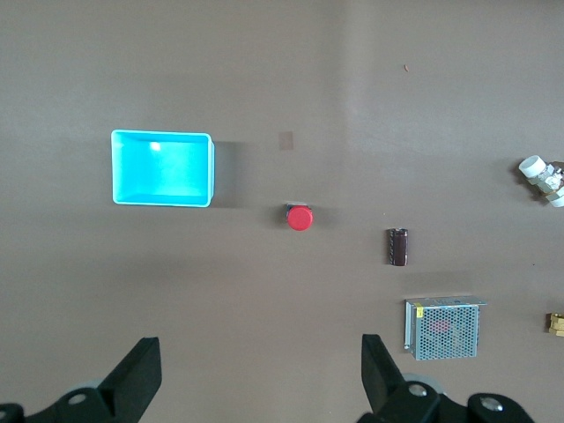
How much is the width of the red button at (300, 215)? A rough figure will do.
Approximately 39 mm.
